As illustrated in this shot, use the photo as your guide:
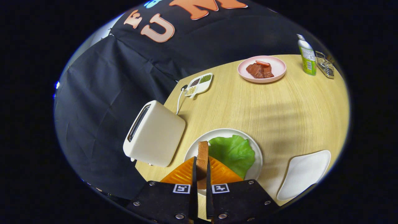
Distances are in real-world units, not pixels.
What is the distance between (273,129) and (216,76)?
0.403m

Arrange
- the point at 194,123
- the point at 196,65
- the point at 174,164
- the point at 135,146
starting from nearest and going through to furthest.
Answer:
the point at 135,146 → the point at 174,164 → the point at 194,123 → the point at 196,65

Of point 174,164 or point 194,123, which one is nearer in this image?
point 174,164

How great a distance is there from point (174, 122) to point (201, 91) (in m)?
0.208

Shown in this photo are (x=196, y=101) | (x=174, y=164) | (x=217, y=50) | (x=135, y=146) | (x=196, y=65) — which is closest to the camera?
(x=135, y=146)

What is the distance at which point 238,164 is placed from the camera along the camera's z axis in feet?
0.609

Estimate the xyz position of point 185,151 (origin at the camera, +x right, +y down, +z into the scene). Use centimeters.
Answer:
(-5.4, 13.8, 32.3)

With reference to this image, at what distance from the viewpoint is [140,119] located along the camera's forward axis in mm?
284

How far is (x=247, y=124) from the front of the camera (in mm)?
252

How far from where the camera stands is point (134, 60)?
2.329 ft

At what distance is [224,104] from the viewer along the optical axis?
0.342m

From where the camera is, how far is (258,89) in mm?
286

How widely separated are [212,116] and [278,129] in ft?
0.715

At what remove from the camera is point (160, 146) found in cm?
29.1

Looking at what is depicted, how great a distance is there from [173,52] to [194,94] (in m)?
0.567

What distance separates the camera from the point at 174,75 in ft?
3.059

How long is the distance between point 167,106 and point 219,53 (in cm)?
52.5

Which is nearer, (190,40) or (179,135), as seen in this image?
(179,135)

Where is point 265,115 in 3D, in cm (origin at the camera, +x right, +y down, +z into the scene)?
(16.5, -0.3, 23.0)

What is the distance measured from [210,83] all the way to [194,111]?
7.15 inches

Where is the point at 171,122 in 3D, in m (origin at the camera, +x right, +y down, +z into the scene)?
(-0.103, 0.025, 0.329)

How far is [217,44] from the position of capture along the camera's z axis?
0.478 m

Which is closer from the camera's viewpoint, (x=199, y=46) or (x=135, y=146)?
(x=135, y=146)
